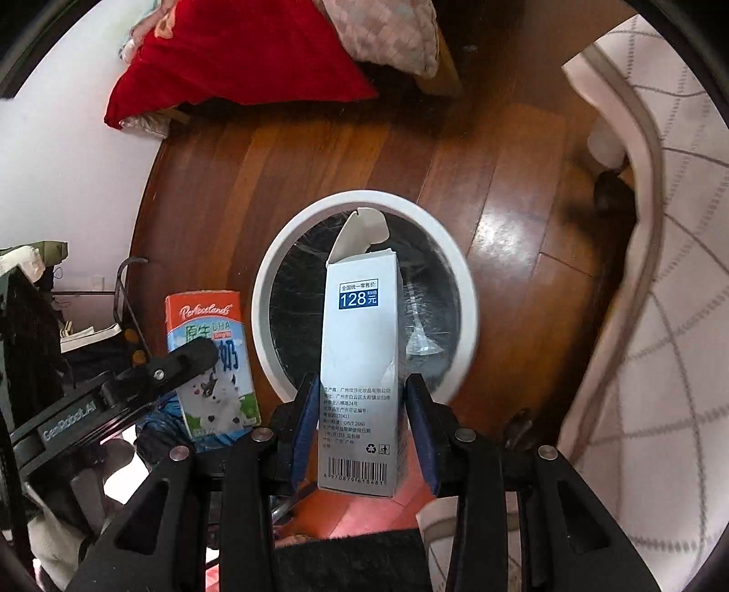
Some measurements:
Depth of the point at (x=202, y=360) from the viewer in metres? Return JSON.
Answer: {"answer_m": 0.143}
Depth to the point at (x=600, y=310), please. Give it in metres. Return JSON.
Answer: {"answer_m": 0.342}
Looking at this photo, is the point at (x=274, y=381) or the point at (x=445, y=231) farther from where the picture was taken? Return JSON.
Answer: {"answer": "point at (x=274, y=381)"}
depth from camera for the point at (x=464, y=512)
Give it in metres. Return JSON.
Answer: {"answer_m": 0.048}
Where along the depth axis is the point at (x=310, y=176), counting from the camera in metres? Return JSON.
Answer: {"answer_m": 0.609}
Distance from the point at (x=202, y=360) to the point at (x=445, y=231) in metres? Return JSON.
Answer: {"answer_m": 0.197}
